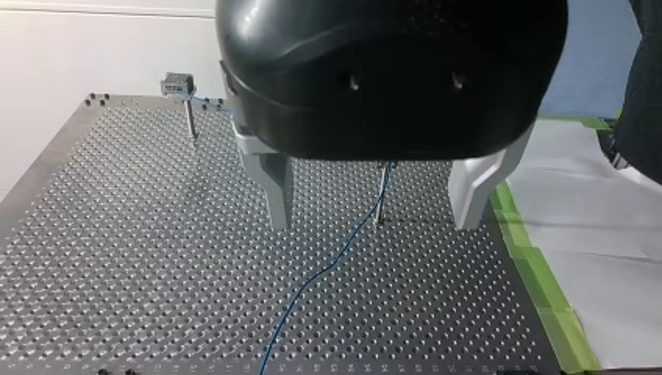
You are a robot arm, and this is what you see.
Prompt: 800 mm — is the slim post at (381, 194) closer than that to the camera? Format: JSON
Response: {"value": true}

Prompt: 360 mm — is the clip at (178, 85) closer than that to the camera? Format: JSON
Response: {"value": false}

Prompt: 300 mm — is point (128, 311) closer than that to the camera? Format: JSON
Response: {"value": false}

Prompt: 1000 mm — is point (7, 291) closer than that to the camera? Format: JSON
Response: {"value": true}

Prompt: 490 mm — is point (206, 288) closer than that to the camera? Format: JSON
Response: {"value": false}

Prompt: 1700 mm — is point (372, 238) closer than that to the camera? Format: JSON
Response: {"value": true}

